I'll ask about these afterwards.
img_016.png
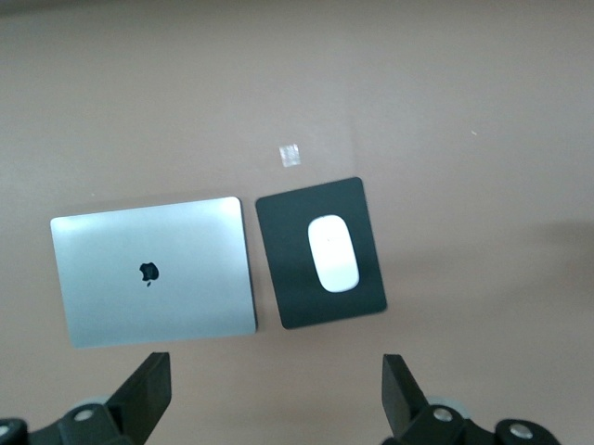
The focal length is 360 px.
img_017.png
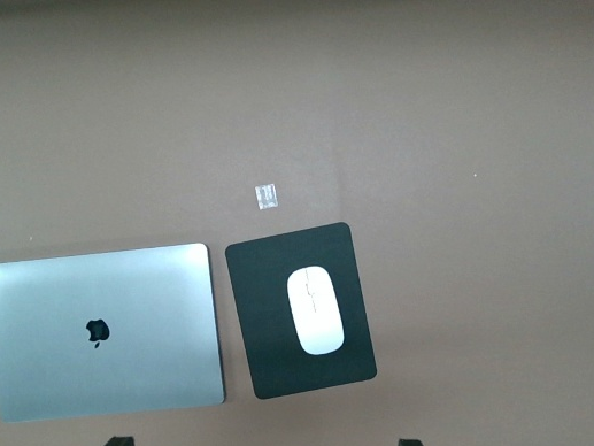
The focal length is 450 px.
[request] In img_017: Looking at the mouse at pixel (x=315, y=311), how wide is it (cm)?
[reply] 6
